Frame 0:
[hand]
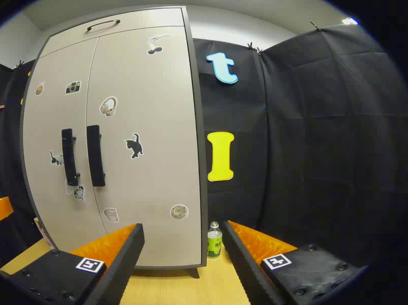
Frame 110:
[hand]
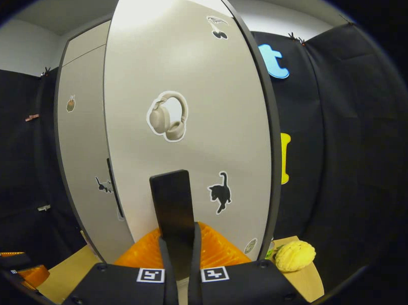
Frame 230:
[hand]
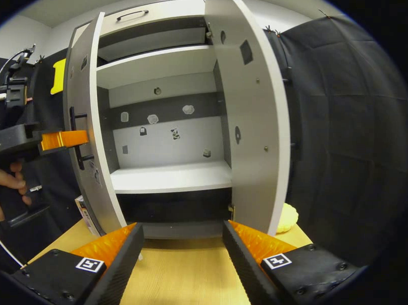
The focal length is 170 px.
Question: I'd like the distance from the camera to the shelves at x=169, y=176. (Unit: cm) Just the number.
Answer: 55.2

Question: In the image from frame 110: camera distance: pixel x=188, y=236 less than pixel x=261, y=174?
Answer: yep

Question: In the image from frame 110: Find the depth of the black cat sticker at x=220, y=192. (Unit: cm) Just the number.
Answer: 17.4

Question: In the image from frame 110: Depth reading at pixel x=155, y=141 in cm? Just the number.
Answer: 13.1

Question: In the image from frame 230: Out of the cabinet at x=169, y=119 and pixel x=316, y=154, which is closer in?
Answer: cabinet at x=169, y=119

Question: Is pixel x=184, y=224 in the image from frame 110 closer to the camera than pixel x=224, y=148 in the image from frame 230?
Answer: yep

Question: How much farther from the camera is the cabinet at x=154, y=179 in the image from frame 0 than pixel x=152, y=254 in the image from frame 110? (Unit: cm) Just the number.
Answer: 23.4

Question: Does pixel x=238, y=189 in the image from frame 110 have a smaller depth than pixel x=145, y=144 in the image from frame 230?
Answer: yep

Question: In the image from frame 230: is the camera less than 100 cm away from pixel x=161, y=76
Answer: yep

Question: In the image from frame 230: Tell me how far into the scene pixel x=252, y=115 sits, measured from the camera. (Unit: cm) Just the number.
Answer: 22.8

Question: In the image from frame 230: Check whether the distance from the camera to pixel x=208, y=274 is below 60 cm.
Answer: yep

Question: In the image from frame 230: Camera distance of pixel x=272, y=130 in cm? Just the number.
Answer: 17.1

